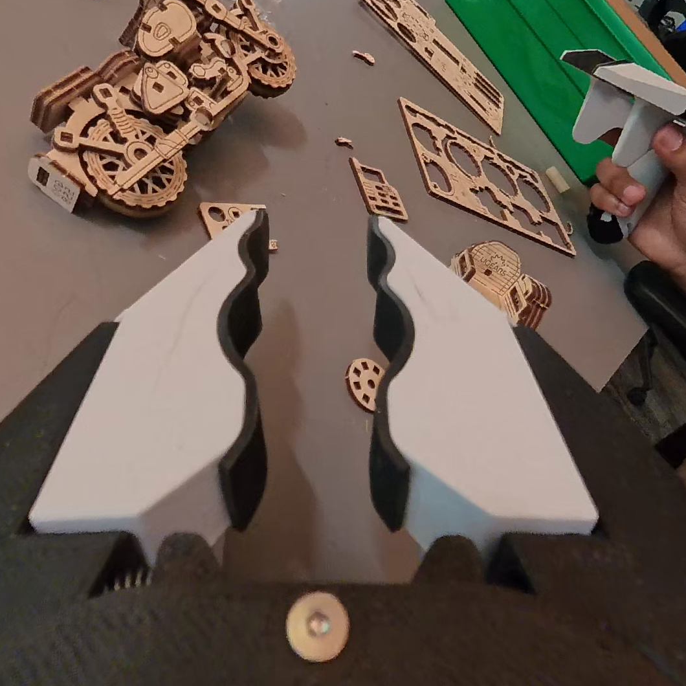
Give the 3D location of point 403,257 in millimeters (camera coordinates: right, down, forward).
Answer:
(13, -20, 113)

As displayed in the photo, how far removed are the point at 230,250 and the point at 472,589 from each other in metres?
0.081

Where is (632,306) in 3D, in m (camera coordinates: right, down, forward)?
(0.239, -0.036, 0.438)

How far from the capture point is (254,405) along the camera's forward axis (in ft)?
0.264

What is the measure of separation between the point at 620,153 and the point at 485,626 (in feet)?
1.226

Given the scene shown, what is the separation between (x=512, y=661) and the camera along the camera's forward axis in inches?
2.10

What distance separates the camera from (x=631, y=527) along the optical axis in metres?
0.068

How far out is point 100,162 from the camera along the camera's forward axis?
0.505ft

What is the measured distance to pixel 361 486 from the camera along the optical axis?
0.609 ft

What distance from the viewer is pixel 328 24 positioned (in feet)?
1.091

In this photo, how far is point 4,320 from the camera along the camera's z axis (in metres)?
0.134

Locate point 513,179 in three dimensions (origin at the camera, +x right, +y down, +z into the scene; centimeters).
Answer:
(13.5, -13.3, 40.2)

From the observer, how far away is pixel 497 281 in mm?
258

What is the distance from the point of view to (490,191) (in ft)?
1.200
